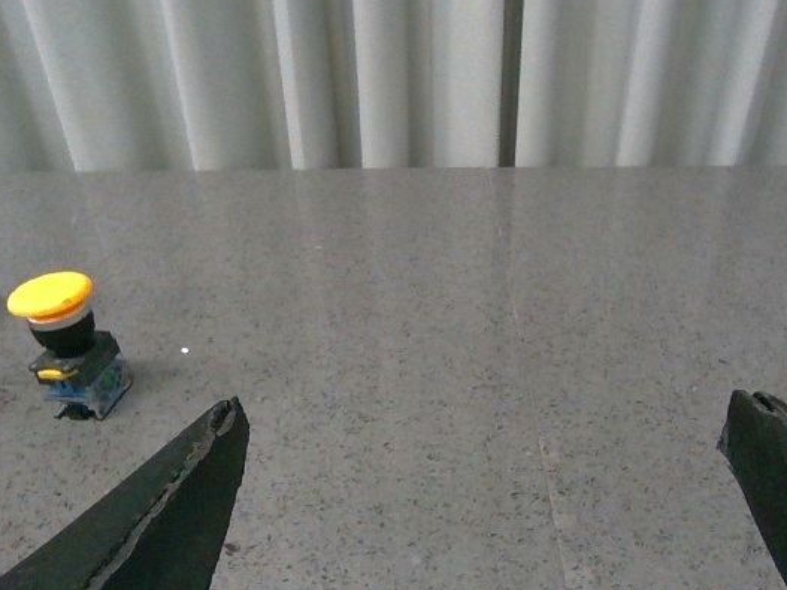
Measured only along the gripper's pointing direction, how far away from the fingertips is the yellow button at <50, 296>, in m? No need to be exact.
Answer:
Looks like 0.18 metres.
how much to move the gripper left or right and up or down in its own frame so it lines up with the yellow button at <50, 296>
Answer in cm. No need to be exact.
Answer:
It's 20 centimetres left and 9 centimetres down in the gripper's frame.
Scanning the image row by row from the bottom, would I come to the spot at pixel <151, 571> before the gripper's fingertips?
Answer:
Yes.
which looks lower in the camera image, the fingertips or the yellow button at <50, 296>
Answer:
The fingertips are lower in the camera image.
